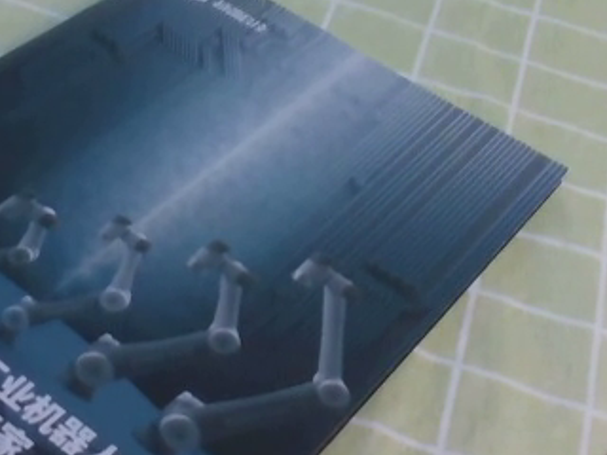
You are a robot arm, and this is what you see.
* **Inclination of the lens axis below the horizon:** 45°
